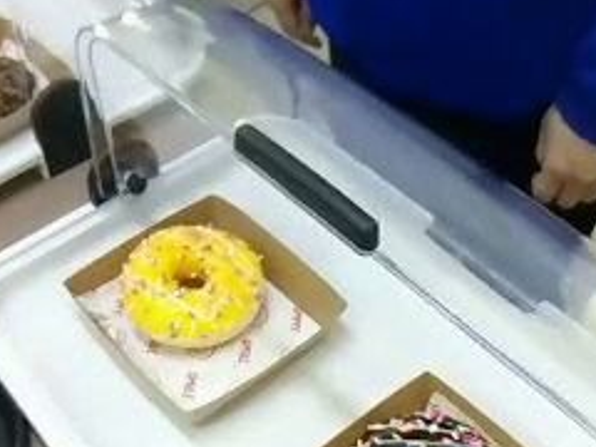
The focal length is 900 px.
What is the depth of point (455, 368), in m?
0.557
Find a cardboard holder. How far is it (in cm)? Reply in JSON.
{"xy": [289, 274], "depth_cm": 60.0}
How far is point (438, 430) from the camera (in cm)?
48.5
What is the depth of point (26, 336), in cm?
59.8
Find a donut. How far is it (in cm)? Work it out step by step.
Location: (194, 279)
Endpoints: (122, 288), (261, 288)
Size in the image = 261 - 122 = 139 px
Actual size ≈ 9.0 cm
Distance from the camera = focal length · actual size / size in the image = 900 · 9.0 / 139 = 58.3 cm
